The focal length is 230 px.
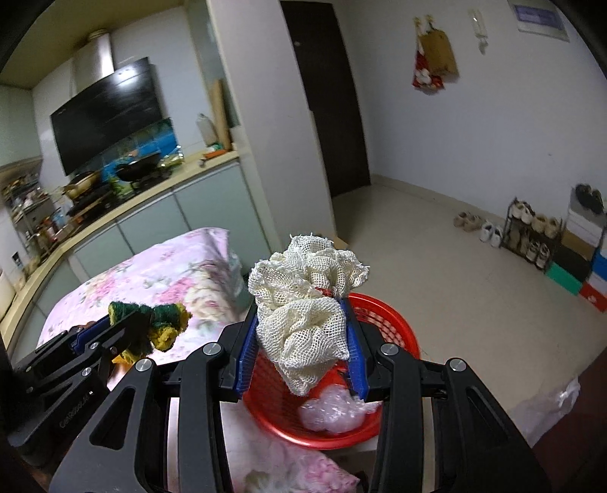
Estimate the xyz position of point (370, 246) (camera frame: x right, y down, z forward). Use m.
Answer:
(0.446, -0.017, 1.472)

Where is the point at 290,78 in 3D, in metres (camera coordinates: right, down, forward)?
(-0.046, -0.733, 0.809)

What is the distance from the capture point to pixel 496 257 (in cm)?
105.9

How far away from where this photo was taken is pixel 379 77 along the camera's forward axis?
152.9 centimetres

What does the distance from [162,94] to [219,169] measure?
2.836ft

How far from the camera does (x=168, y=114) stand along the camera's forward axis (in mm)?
1238

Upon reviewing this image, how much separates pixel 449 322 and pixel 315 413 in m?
0.886

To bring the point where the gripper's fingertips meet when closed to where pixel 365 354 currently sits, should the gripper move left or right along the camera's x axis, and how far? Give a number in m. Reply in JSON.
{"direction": "right", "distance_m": 0.021}

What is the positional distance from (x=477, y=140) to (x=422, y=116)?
0.499 meters

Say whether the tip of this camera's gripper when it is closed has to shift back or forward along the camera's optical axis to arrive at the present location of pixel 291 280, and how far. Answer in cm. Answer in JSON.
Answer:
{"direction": "back", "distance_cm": 2.3}

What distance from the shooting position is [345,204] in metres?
2.046

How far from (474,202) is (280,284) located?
1.897m

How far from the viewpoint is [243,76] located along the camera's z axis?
28.63 inches

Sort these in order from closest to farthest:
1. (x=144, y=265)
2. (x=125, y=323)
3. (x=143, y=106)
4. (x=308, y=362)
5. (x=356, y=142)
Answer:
(x=308, y=362) → (x=125, y=323) → (x=144, y=265) → (x=143, y=106) → (x=356, y=142)

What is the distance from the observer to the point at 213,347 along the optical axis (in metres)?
0.075

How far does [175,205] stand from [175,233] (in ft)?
0.505

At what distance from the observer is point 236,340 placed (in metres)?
0.082

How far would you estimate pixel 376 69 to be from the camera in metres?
1.504

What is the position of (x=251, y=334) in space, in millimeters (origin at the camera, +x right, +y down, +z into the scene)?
(-20, 34, 87)

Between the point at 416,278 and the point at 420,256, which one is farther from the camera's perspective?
the point at 420,256

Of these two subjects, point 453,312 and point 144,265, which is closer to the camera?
point 144,265

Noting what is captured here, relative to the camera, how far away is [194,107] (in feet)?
4.296

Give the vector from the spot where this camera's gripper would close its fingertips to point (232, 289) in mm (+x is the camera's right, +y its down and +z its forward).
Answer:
(-138, 45, 322)

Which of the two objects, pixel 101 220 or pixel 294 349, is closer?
pixel 294 349

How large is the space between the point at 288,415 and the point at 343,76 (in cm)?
238.3

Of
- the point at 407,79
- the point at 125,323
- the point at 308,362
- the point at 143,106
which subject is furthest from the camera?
the point at 407,79

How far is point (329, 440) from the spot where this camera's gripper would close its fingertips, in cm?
14.4
